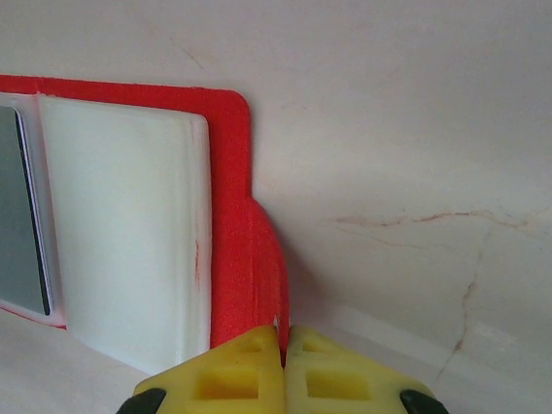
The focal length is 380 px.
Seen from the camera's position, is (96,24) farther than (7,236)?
No

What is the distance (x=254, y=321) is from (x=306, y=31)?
0.275ft

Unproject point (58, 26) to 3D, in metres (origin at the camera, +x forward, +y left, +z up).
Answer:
(0.130, 0.074, 0.061)

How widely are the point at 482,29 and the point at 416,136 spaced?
0.081ft

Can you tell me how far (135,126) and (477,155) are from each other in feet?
0.31

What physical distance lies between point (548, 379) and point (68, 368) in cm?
19.4

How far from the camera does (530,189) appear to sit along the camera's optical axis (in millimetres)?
81

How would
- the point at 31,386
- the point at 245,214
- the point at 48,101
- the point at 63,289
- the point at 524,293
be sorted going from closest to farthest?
the point at 524,293 → the point at 245,214 → the point at 48,101 → the point at 63,289 → the point at 31,386

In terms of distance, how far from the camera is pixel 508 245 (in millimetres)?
86

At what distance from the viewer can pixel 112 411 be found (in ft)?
0.58

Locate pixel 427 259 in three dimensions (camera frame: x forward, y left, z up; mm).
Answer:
(95, -38, -13)

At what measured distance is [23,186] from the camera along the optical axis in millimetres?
147

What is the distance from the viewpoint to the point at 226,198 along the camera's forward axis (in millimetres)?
114

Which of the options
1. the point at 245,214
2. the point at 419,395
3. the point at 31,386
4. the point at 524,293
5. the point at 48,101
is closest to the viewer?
the point at 419,395

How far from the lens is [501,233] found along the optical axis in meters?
0.09

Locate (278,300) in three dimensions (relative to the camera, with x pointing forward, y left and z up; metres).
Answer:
(0.106, -0.001, -0.026)

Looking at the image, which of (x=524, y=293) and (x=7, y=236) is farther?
(x=7, y=236)

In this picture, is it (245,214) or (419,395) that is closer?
(419,395)

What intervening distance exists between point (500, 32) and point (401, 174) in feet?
0.12

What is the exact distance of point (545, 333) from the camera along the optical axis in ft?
0.28

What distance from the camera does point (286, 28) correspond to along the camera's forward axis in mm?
96

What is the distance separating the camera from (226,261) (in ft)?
0.39

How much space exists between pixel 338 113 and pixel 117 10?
0.08 meters
